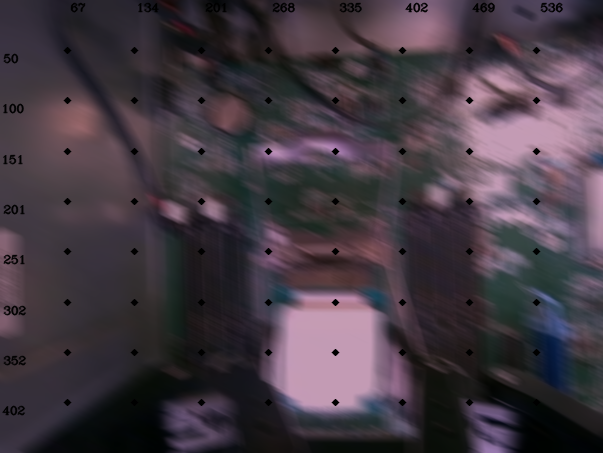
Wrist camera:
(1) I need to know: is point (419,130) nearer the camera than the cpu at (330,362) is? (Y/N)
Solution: N
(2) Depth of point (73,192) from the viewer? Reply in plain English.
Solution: Roughly 5.5 inches.
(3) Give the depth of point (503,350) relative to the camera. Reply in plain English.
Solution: 7.7 inches or so.
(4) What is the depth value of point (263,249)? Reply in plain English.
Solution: About 7.9 inches from the camera.
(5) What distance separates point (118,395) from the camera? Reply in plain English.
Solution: I'd say 3.6 inches.
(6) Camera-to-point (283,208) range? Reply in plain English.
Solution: Close to 8.1 inches.
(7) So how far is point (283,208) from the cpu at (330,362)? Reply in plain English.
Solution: roughly 3.7 inches
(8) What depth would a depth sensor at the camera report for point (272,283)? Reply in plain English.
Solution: Approximately 8.1 inches.
